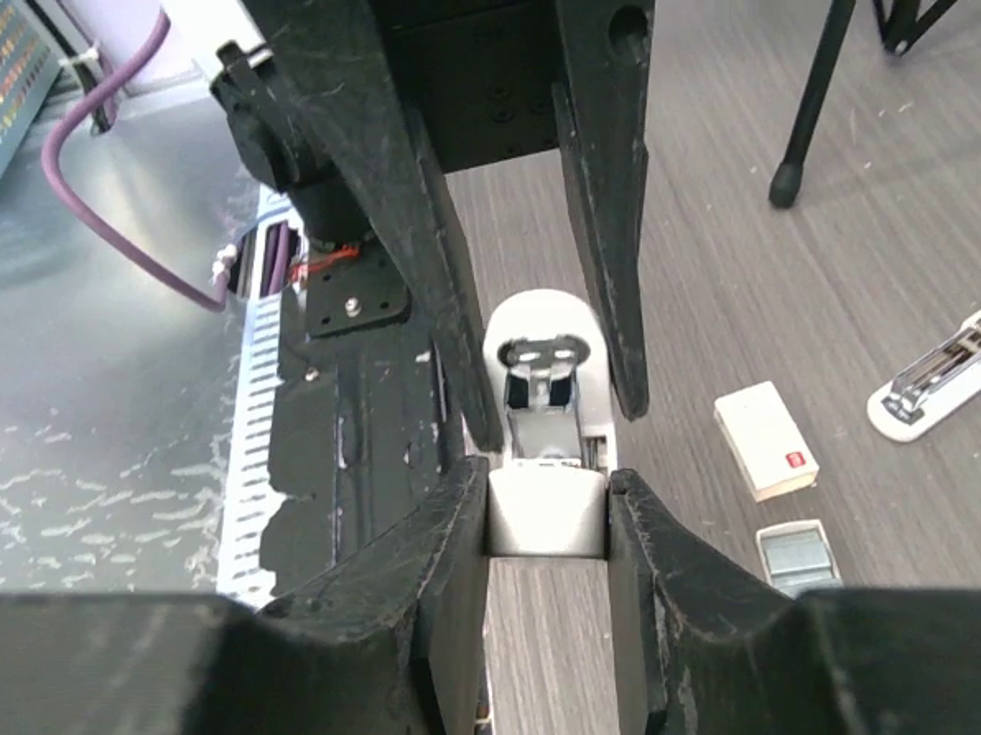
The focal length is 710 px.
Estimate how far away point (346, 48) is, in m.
0.122
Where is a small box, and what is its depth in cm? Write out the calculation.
Location: (766, 439)
Endpoints: (741, 391), (790, 490)
Apparent size = sqrt((790 - 741)**2 + (490 - 391)**2) = 110 px
Actual size ~ 5.6 cm
Distance from the camera = focal length * actual size / apparent size = 710 * 5.6 / 110 = 36.1 cm
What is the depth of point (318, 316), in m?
0.466
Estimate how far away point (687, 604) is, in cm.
7.4
